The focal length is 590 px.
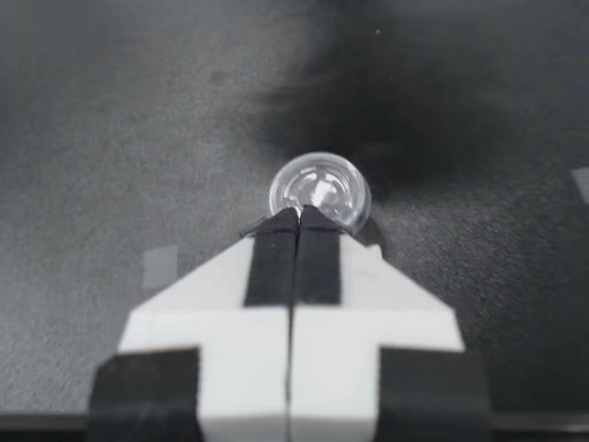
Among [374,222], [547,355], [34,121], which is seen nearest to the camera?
[547,355]

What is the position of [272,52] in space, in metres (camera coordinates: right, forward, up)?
(-0.011, 0.355, 0.108)

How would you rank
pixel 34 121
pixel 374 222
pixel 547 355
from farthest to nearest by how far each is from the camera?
pixel 34 121 > pixel 374 222 > pixel 547 355

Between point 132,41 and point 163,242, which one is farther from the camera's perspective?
point 132,41

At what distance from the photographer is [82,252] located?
32.0cm

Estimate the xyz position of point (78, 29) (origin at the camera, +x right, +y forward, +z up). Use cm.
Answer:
(-14.6, 40.3, 13.8)

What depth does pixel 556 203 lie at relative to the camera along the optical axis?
27.5 cm

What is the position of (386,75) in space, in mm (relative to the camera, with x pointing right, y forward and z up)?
(54, 330, 87)

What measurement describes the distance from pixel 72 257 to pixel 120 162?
0.062 metres

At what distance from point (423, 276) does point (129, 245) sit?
0.509ft

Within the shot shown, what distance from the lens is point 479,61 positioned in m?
0.320

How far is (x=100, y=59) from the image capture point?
0.384 metres

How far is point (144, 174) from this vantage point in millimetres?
335

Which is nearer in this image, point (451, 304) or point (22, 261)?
point (451, 304)

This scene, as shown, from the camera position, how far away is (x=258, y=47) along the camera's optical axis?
0.360 meters

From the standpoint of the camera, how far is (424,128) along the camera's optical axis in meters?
0.309

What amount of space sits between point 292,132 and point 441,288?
0.121 m

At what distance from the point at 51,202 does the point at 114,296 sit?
79 millimetres

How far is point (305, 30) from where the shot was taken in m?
0.358

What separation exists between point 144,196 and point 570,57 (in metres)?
0.241

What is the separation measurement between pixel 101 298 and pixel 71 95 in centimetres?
14.8

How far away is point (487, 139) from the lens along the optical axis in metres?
0.298

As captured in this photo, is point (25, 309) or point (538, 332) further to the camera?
point (25, 309)
